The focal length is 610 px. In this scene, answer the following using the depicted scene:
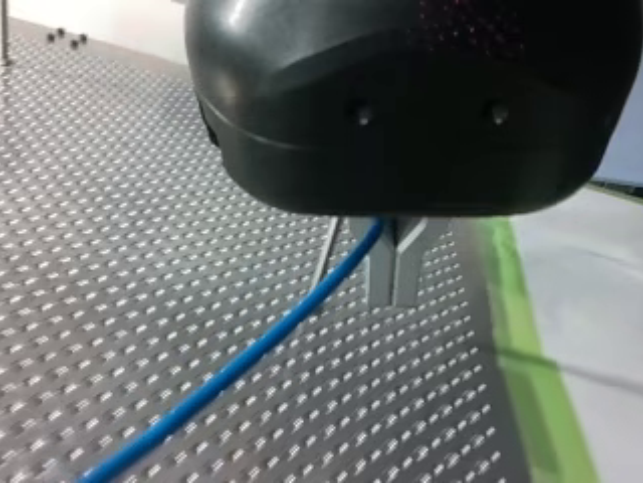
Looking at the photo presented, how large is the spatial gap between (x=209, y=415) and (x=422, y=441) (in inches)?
5.21

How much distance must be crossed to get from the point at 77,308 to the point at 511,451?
0.30 meters

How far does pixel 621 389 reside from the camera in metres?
0.48

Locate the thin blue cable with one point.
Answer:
(246, 363)

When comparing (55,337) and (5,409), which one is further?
(55,337)

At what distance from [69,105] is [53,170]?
0.14m

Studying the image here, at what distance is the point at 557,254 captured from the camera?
25.69 inches

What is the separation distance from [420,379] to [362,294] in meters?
0.10

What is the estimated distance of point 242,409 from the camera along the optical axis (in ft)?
1.20

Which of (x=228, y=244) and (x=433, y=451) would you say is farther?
(x=228, y=244)

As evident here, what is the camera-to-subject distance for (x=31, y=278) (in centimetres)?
41.9

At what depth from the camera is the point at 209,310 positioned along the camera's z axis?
1.422 ft

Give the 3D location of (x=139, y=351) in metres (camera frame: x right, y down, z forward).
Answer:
(-0.114, 0.069, 0.386)

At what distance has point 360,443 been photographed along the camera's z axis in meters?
0.36

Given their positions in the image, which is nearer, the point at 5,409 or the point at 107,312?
the point at 5,409

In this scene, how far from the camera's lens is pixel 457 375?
438mm

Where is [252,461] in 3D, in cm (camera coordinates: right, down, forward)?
(-3.8, 12.1, 33.6)

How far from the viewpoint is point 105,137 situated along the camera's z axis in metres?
0.62
